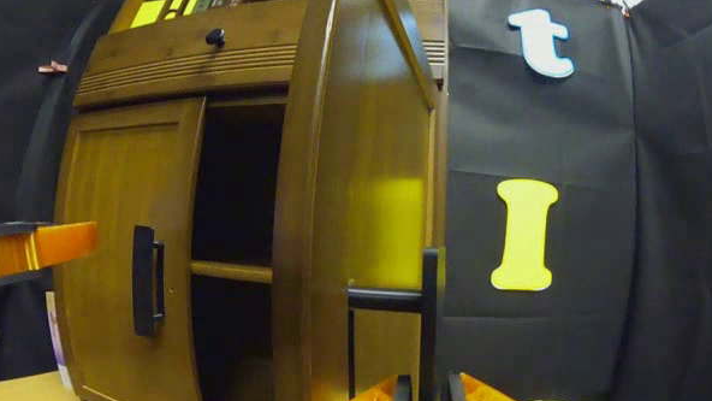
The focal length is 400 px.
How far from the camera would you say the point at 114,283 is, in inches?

16.5 inches

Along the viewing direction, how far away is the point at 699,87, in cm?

60.7 centimeters

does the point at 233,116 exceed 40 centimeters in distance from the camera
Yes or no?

Yes

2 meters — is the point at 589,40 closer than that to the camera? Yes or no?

Yes

